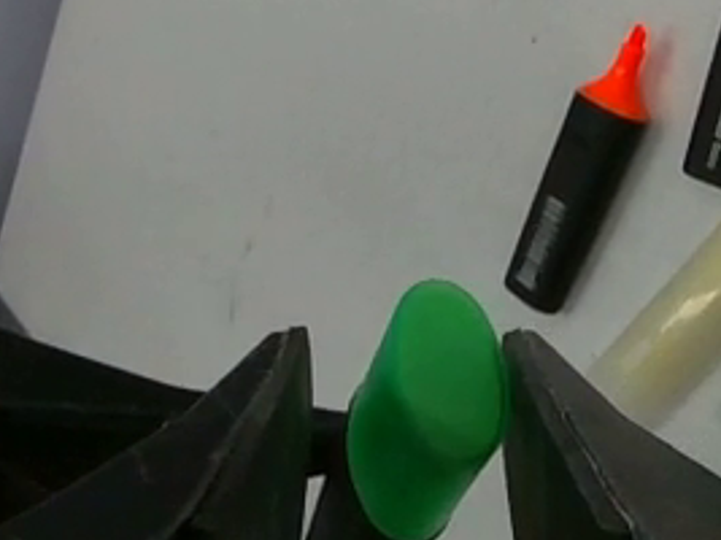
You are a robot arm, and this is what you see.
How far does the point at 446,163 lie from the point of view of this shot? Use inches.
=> 15.9
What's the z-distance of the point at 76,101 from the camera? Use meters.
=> 0.642
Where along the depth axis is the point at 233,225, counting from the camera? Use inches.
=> 20.1
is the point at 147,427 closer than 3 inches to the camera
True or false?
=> False
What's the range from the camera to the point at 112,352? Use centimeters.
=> 59.8
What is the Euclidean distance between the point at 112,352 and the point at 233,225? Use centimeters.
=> 13.3
